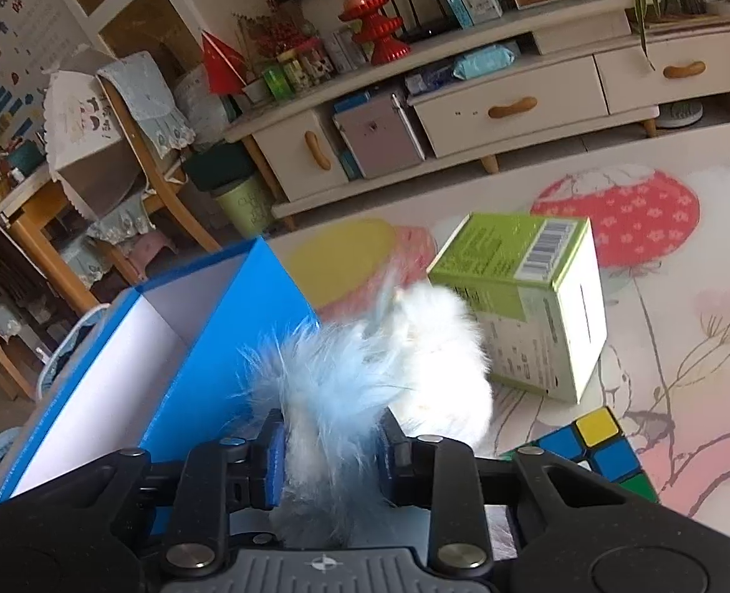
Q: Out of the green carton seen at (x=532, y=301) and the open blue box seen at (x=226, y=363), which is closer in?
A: Looks like the green carton.
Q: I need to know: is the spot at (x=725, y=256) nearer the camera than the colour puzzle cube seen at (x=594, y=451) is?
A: no
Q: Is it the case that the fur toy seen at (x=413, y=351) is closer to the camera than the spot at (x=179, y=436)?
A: yes
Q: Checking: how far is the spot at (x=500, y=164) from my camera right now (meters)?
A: 1.392 meters.
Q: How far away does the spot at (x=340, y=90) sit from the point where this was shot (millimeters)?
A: 1309 millimeters from the camera.
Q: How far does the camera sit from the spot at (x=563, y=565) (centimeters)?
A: I'd estimate 5.1 centimeters.
